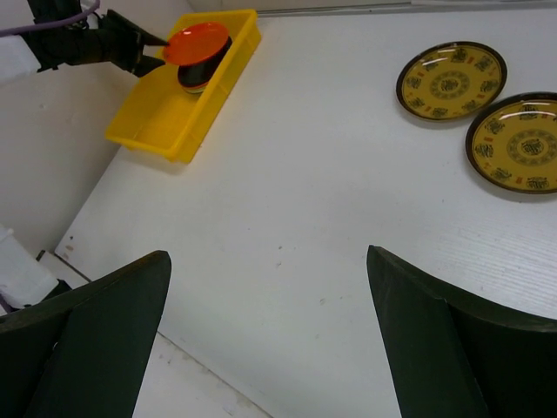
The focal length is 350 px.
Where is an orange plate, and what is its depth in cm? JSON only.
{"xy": [200, 41], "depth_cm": 75.4}
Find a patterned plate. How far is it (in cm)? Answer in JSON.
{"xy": [453, 78], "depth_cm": 52.0}
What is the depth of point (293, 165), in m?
0.585
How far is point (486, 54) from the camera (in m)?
0.507
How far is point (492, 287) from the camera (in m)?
0.393
